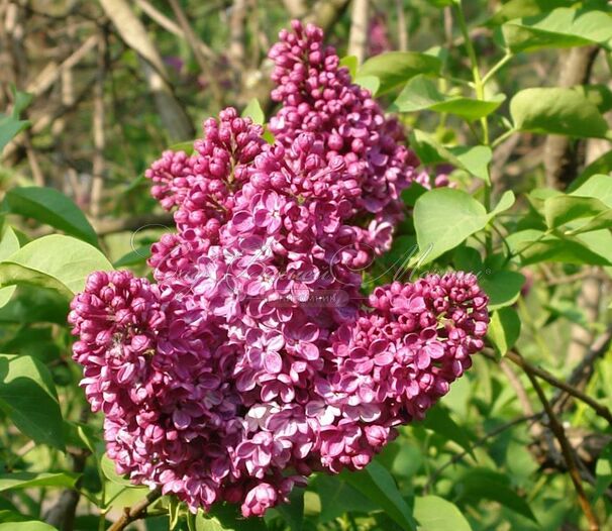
distance camera the green leaf near (442, 102)
Roughly is fine.
~740 mm
Depth of the spot at (579, 110) from the viewer? Roughly is fine.
~761 mm
What's the camera depth reading for the spot at (247, 376)? Roughly is fine.
~605 mm
Say the depth of the spot at (223, 311). Roughly is fine.
~601 mm
How far away from the viewer does the spot at (349, 432) sit? Roughly is fine.
~600 mm
How far do you reckon the green leaf near (442, 102) is from the spot at (223, 311)? Roughly is fine.
~201 mm
